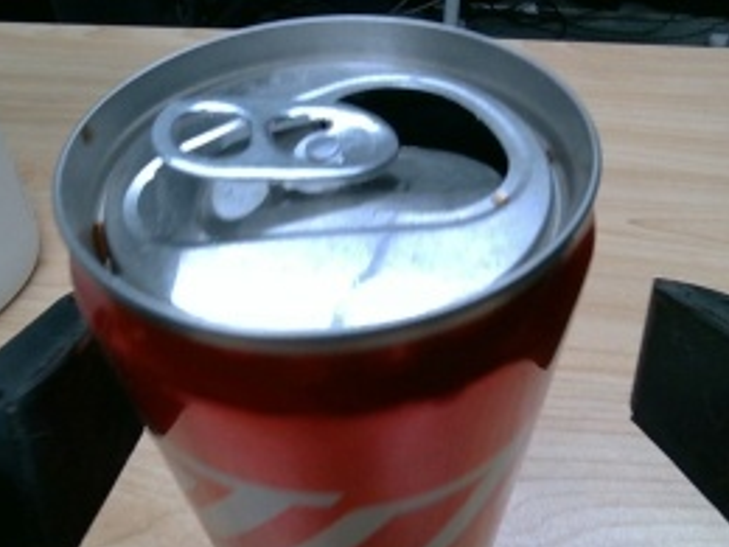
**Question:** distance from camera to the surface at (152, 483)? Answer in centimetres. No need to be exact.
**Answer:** Estimated at 19 centimetres.

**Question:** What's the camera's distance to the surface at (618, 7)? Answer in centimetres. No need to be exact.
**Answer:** The surface at (618, 7) sits about 184 centimetres away.

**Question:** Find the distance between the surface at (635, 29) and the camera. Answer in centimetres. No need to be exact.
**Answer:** 177 centimetres.

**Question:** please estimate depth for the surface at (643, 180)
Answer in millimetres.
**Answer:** About 291 millimetres.

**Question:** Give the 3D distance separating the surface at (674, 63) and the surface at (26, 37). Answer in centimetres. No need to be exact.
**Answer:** 43 centimetres

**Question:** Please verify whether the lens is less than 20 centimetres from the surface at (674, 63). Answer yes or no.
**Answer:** No.

